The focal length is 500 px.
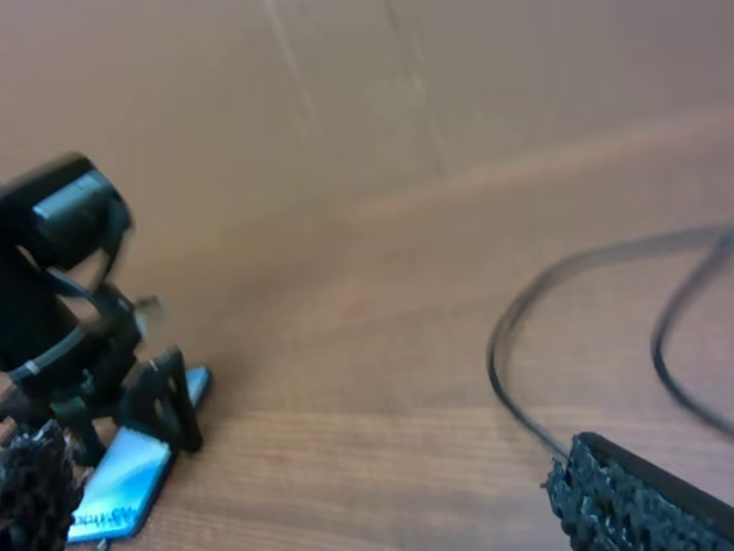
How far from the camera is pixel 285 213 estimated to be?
721 mm

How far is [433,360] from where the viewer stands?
1.181 feet

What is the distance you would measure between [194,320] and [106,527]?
25.7cm

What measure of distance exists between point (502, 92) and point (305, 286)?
1.006 ft

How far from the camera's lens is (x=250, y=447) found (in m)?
0.355

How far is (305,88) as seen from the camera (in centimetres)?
62.0

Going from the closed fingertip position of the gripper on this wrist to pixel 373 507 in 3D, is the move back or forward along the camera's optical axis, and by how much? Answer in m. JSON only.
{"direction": "forward", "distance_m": 0.187}

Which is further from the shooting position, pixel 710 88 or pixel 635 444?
pixel 710 88

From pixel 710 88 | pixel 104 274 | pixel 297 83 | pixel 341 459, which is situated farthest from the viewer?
pixel 297 83

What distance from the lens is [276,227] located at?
690mm

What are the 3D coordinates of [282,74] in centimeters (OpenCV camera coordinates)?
(-10.8, -25.4, 61.8)

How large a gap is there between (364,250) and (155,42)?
16.32 inches

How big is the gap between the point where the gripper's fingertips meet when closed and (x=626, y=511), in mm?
50

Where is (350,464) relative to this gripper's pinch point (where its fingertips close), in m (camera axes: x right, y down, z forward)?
(-0.003, 0.084, 0.218)

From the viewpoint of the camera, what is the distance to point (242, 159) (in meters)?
0.709

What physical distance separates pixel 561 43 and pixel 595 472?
1.746ft

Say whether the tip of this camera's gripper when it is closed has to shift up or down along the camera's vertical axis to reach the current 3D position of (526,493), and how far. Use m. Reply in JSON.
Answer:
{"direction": "down", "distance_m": 0.077}

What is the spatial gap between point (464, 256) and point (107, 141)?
62.0 cm

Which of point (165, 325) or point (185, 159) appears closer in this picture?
point (165, 325)

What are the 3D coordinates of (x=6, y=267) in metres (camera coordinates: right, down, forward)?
(-0.226, -0.005, 0.292)

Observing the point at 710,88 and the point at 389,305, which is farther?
the point at 710,88

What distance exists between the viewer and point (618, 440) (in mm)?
264

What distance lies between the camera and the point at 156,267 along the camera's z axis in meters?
0.755

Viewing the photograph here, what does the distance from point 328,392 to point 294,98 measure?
0.414 m

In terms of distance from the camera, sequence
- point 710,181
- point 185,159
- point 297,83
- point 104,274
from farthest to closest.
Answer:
point 185,159 > point 297,83 > point 710,181 > point 104,274

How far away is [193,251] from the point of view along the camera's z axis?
748 mm

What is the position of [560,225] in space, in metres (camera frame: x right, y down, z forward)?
(0.164, -0.043, 0.438)
